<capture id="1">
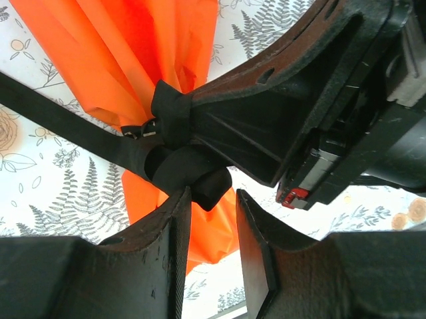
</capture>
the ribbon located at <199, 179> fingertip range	11 mm.
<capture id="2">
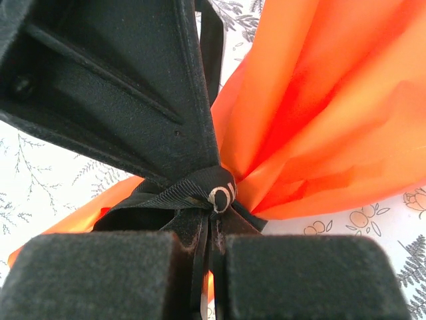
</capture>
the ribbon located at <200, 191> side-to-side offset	Left 3 mm.
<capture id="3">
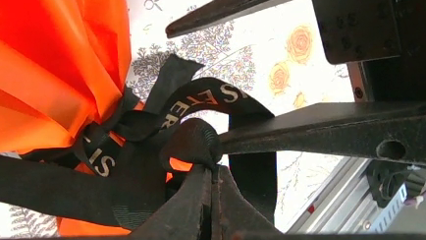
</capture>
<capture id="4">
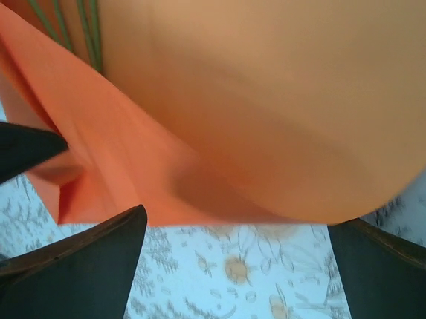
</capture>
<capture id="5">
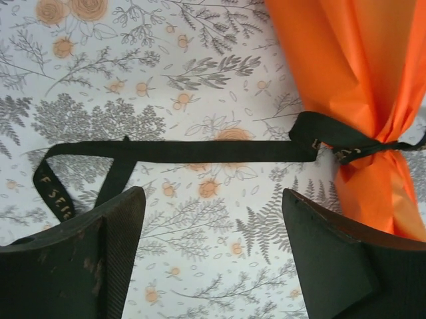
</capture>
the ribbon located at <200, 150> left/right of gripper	Left.
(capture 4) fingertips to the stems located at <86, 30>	187 mm.
